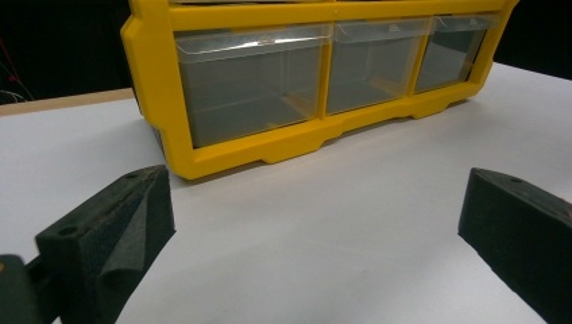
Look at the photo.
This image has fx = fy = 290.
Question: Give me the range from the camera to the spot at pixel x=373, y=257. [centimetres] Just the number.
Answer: 17

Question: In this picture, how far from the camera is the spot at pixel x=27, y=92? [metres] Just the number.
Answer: 1.30

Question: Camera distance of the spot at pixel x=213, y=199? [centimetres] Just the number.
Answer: 21

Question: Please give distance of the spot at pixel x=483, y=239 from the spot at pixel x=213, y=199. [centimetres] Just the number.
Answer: 17

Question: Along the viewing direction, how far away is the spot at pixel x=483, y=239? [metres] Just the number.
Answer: 0.08

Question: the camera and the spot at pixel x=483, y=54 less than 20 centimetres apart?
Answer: No.

